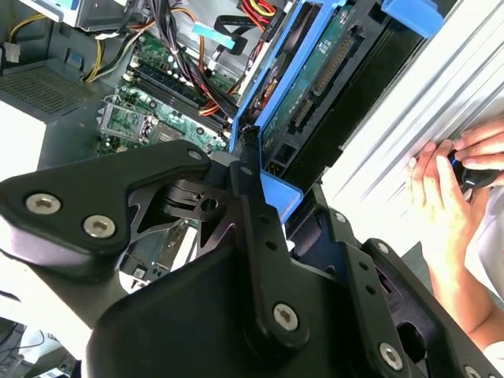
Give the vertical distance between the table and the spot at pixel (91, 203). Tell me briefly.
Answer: The spot at pixel (91, 203) is 0.382 meters above the table.
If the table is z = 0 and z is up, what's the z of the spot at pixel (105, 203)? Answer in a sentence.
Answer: Measured up from the table, the spot at pixel (105, 203) is at 0.381 meters.
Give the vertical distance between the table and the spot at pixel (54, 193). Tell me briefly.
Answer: The spot at pixel (54, 193) is 0.384 meters above the table.
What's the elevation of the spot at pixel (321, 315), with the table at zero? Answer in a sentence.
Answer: Relative to the table, the height of the spot at pixel (321, 315) is 0.387 meters.
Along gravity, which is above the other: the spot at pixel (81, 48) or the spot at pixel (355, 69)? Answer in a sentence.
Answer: Of the spot at pixel (81, 48) and the spot at pixel (355, 69), the spot at pixel (355, 69) is higher.
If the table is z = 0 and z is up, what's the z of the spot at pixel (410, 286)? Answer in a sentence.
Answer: Relative to the table, the height of the spot at pixel (410, 286) is 0.364 meters.
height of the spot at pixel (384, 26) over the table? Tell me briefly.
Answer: The spot at pixel (384, 26) is 0.318 meters above the table.
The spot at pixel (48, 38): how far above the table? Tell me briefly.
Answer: The spot at pixel (48, 38) is 0.000 meters above the table.
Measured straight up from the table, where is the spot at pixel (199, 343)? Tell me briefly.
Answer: The spot at pixel (199, 343) is 0.404 meters above the table.
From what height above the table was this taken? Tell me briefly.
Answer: The camera is 0.438 meters above the table.
